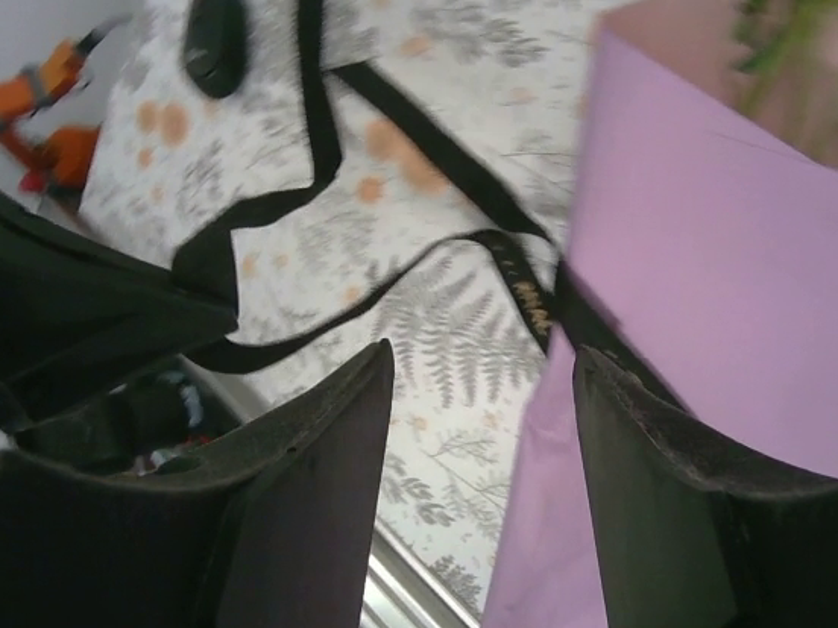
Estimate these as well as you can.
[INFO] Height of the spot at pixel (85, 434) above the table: 11.1 centimeters
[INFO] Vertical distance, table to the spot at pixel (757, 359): 4.7 centimeters
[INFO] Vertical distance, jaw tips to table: 21.7 centimeters
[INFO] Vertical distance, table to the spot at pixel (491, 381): 0.0 centimeters
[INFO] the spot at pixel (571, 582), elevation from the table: 4.5 centimeters
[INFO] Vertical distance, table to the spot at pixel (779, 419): 4.5 centimeters
